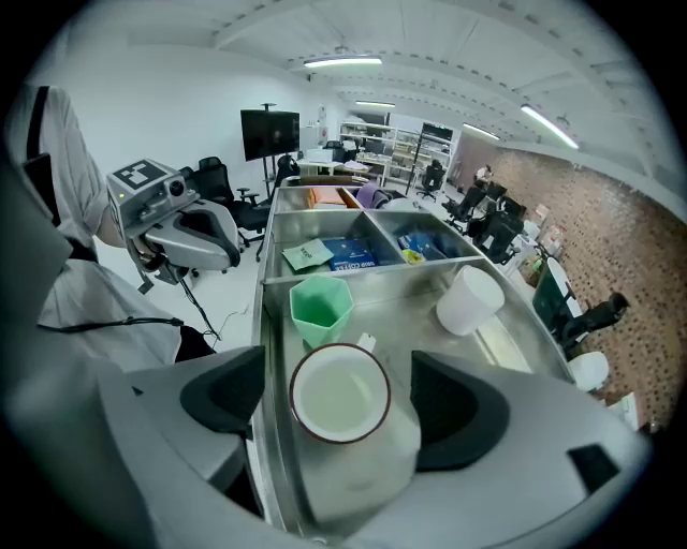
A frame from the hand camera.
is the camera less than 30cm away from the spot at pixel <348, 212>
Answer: no
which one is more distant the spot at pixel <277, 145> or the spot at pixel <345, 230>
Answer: the spot at pixel <277, 145>
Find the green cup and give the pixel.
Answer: <321, 306>
